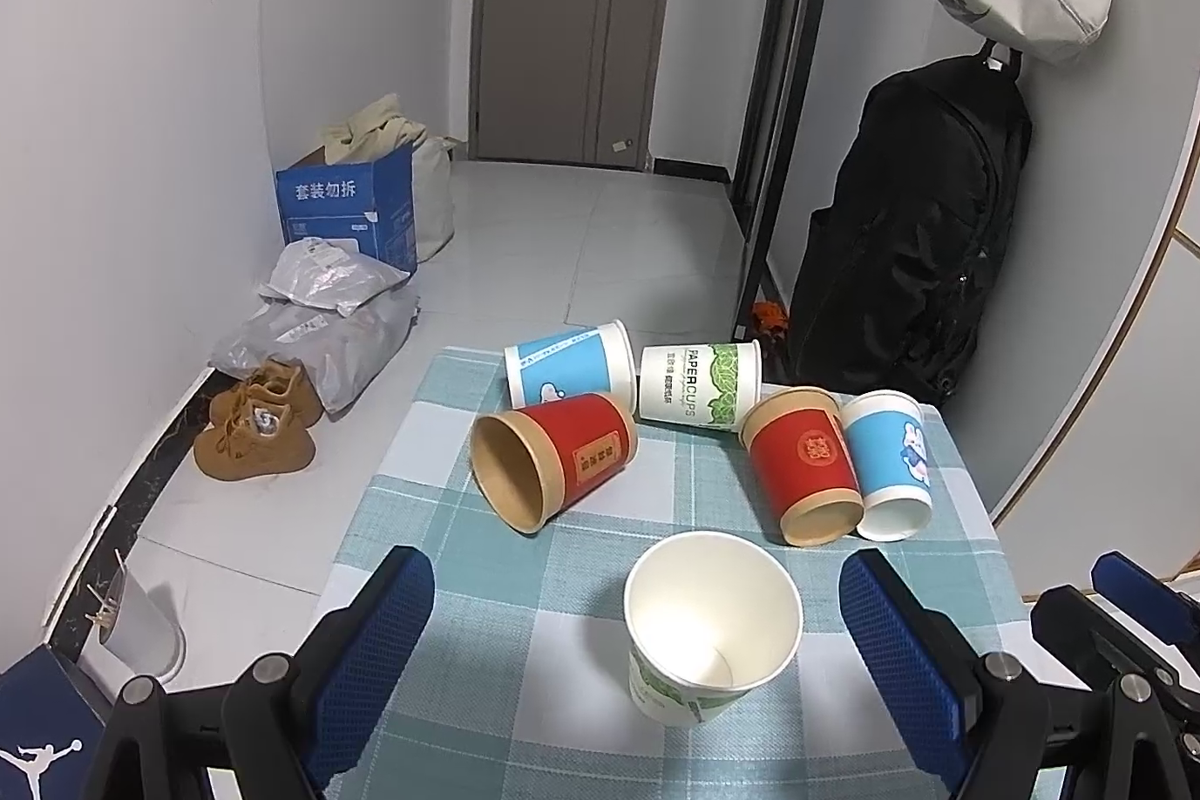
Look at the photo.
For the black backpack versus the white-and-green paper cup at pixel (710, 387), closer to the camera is the white-and-green paper cup.
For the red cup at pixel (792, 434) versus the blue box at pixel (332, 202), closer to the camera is the red cup.
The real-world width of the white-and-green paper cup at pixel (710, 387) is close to 56 millimetres.
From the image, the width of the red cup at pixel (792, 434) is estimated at 56 millimetres.
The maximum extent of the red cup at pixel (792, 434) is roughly 100 millimetres.
